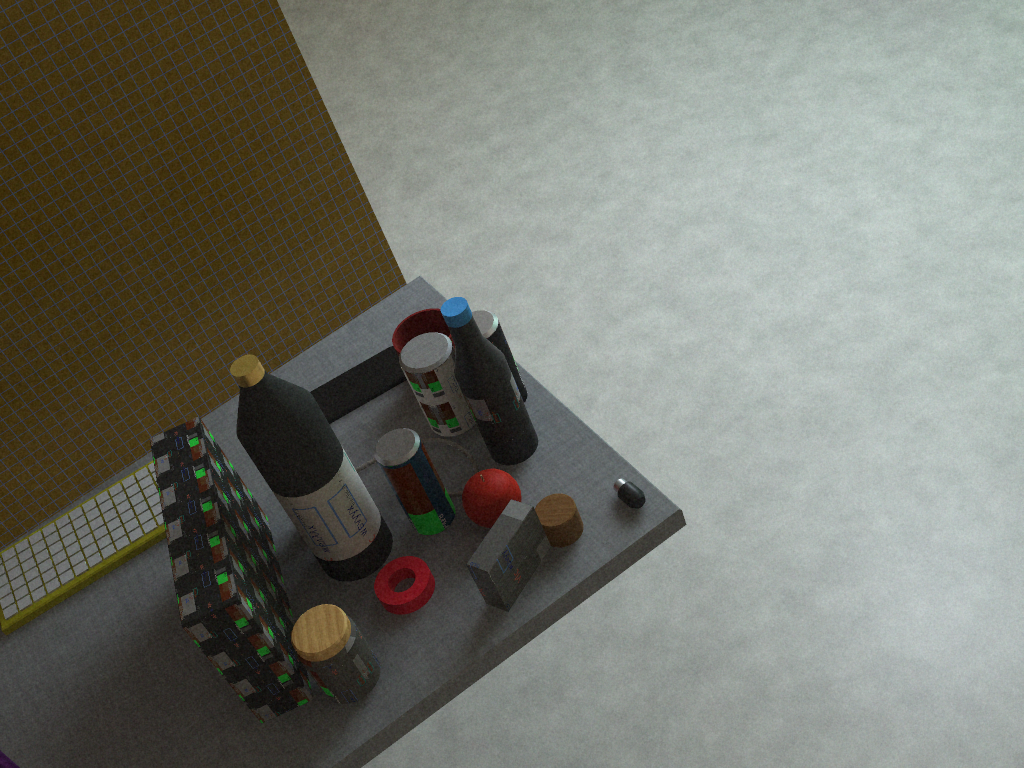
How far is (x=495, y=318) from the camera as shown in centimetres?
150.7

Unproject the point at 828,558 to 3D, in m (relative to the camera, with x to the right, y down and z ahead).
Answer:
(0.514, 0.283, 2.113)

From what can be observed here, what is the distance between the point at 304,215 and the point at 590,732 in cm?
90.1

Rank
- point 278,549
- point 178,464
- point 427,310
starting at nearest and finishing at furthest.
1. point 178,464
2. point 278,549
3. point 427,310

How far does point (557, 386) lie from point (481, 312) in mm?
1053

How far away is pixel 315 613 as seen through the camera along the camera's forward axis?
1.326 m

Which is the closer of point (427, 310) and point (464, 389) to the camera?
point (464, 389)

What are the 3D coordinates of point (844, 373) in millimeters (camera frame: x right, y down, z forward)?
(607, -19, 2374)

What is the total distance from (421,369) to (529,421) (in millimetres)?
139

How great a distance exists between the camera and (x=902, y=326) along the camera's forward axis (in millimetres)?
2413

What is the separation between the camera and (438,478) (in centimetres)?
145.0

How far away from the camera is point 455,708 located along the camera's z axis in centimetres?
211.8

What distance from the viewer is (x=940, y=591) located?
201.5 centimetres

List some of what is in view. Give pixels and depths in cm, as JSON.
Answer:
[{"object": "box", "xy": [227, 572], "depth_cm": 127.3}]

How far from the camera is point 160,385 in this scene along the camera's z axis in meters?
1.838

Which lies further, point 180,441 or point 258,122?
point 258,122

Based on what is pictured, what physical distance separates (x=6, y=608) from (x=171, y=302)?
459mm

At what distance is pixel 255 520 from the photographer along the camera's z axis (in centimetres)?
149.7
